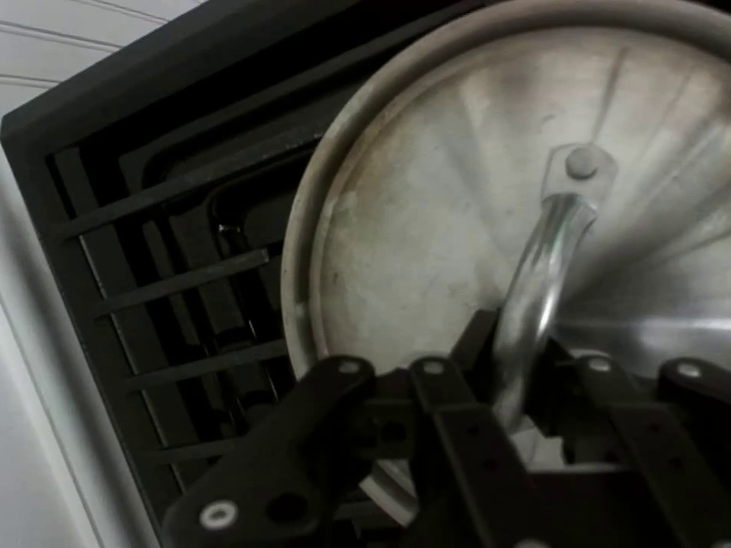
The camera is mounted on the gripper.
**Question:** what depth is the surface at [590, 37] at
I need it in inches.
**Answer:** 6.1 in

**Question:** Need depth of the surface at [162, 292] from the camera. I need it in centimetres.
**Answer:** 33.2 cm

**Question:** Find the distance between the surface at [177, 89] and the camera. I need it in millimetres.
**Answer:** 301 mm

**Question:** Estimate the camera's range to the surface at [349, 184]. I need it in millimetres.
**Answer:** 192 mm

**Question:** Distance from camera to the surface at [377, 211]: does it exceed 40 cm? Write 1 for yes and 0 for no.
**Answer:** 0

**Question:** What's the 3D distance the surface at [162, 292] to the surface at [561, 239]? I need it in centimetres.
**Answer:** 25.1 cm

